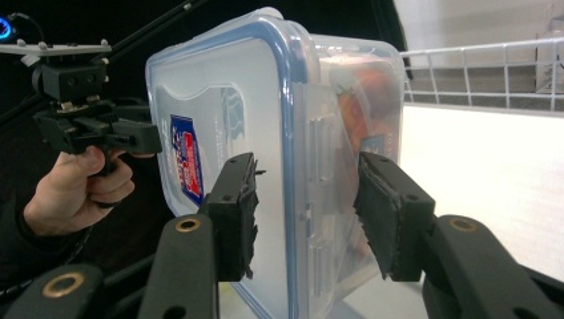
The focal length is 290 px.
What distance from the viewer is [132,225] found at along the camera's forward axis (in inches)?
48.23

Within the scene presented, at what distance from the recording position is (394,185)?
0.078 metres

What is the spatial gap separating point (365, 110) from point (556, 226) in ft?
1.179

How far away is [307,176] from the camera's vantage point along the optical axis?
9.0cm

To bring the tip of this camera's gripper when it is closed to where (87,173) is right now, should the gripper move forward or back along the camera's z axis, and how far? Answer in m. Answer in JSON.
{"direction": "forward", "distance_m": 0.159}

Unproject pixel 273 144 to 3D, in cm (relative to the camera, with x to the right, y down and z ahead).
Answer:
(-0.3, -0.5, 9.8)

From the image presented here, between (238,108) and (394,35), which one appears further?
(394,35)

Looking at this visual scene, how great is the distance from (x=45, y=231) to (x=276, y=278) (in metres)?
0.340

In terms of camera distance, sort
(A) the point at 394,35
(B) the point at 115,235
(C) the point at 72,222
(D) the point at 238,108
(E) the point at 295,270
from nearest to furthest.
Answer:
(E) the point at 295,270, (D) the point at 238,108, (C) the point at 72,222, (B) the point at 115,235, (A) the point at 394,35

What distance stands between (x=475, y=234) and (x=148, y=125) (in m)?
0.234

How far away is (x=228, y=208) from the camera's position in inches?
2.79

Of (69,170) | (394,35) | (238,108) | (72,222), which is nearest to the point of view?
(238,108)

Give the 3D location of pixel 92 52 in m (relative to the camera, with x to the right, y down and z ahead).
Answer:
(-0.185, -0.105, 0.281)

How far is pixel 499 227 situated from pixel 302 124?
374mm

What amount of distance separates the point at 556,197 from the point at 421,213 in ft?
1.319

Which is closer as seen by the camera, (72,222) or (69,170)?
(69,170)

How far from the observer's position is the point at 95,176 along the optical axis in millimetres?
300

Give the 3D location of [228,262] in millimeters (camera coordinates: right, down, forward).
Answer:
(-14, 27, 74)

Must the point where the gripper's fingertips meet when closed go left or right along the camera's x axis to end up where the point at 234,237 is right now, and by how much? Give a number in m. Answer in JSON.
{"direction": "left", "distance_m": 0.021}

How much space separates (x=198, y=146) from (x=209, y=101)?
0.125ft

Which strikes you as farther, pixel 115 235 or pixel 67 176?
pixel 115 235

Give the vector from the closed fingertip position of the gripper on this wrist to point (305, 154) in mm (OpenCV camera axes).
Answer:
(-2, -8, -24)

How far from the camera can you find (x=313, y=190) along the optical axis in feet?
0.302

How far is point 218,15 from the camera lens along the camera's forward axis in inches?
47.84

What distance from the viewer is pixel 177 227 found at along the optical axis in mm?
65

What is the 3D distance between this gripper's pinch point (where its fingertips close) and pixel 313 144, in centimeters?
2.6

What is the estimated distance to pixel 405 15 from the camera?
1.556 metres
